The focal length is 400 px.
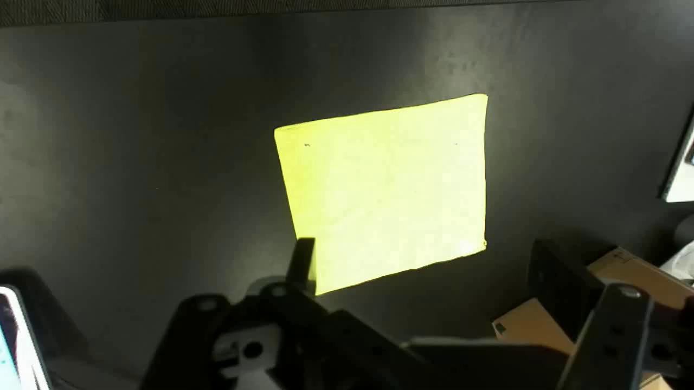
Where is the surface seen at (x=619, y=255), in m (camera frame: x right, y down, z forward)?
(0.610, 0.131, 0.895)

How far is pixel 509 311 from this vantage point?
90.2cm

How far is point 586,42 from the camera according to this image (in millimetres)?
682

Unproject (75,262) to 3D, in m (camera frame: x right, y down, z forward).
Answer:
(-0.406, 0.098, 0.591)

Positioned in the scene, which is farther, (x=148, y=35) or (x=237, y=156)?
(x=237, y=156)

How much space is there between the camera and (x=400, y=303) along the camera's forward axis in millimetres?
802

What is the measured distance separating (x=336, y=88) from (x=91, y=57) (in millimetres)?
319

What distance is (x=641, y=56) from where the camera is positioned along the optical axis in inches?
28.53

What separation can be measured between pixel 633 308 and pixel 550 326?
82.7 cm

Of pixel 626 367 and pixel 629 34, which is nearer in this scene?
pixel 626 367

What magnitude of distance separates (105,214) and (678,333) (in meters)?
0.643

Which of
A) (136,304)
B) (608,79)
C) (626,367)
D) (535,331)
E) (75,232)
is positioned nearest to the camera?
(626,367)

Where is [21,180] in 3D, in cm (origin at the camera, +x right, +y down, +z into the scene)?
(-43.4, -2.2, 52.9)

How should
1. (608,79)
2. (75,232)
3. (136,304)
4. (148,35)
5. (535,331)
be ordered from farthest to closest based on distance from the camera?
(535,331), (608,79), (136,304), (75,232), (148,35)

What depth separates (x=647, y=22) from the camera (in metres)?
0.699

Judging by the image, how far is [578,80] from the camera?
70.8 cm

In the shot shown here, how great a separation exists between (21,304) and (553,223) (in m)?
0.942

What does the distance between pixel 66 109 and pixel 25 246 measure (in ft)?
0.696

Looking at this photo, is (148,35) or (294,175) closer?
(148,35)

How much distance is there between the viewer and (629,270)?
2.802 feet

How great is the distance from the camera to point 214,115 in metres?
0.564

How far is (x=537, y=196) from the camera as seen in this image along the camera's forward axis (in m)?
0.788

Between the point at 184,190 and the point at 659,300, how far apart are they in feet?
2.938
